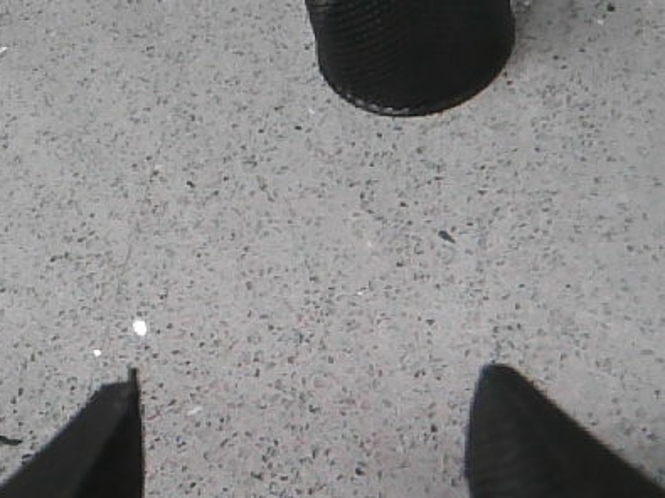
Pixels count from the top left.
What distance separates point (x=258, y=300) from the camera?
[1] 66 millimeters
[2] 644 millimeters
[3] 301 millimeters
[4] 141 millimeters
[3]
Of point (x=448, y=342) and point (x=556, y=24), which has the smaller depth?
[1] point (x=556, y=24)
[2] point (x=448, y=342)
[2]
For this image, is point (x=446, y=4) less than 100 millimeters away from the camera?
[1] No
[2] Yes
[1]
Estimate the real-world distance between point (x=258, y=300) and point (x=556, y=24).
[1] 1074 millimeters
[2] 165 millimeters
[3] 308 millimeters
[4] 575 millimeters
[2]
